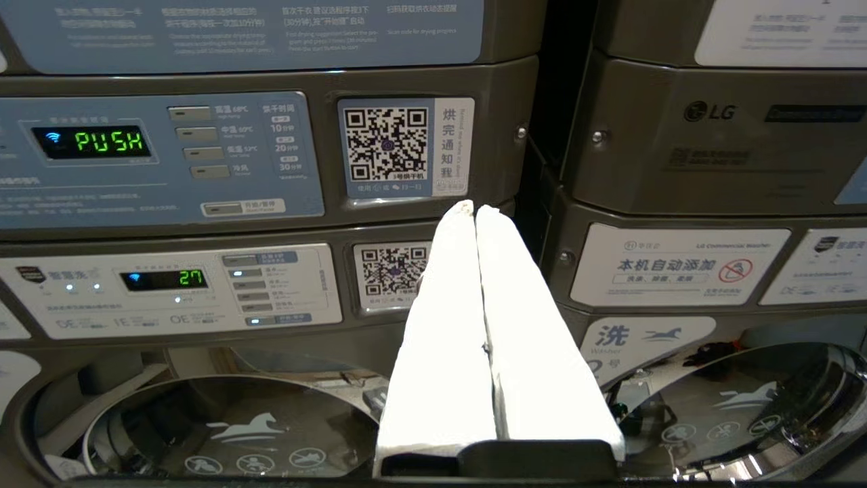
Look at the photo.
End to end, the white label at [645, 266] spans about 19cm.
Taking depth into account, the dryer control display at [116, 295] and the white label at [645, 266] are 51cm apart.
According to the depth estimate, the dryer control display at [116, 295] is 41cm from the camera.
